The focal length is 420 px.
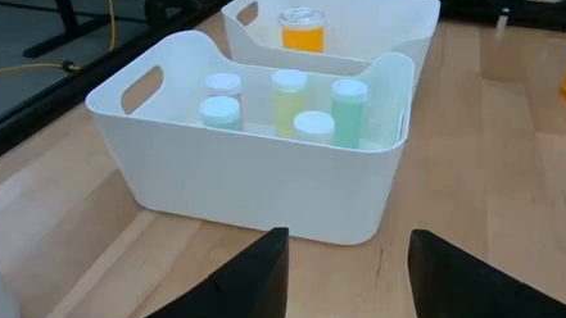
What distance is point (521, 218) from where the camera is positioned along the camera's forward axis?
280mm

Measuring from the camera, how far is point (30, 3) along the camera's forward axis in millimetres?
3104

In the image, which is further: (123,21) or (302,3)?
(123,21)

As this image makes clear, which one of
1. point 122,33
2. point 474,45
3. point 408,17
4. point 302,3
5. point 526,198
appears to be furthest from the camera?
point 122,33

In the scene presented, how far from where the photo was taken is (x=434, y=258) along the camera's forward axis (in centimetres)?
8.3

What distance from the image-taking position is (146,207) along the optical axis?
0.292 meters

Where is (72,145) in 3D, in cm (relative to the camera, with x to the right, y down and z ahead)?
(-17.5, -1.1, 36.1)

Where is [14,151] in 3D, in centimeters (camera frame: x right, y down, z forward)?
(-21.7, -0.5, 35.3)

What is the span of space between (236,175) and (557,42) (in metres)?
0.528

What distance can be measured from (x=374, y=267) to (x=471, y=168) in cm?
13.7

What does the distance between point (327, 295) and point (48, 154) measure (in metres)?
0.259

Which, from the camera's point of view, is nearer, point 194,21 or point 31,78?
point 194,21

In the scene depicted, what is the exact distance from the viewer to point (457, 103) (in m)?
0.414

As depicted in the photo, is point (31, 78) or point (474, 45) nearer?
point (474, 45)

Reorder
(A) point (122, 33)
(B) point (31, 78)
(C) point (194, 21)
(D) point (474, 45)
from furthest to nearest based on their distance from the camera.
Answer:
(A) point (122, 33), (B) point (31, 78), (C) point (194, 21), (D) point (474, 45)

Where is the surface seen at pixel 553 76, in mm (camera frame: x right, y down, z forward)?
(314, -96, 461)

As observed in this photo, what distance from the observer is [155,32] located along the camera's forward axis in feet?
1.709

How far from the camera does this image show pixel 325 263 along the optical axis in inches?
9.98

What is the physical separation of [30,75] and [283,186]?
2.347 m

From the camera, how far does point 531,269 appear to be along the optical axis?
0.245m

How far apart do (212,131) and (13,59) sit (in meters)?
2.576

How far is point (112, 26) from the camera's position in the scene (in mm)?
2677

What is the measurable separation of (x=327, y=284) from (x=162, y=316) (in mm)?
191
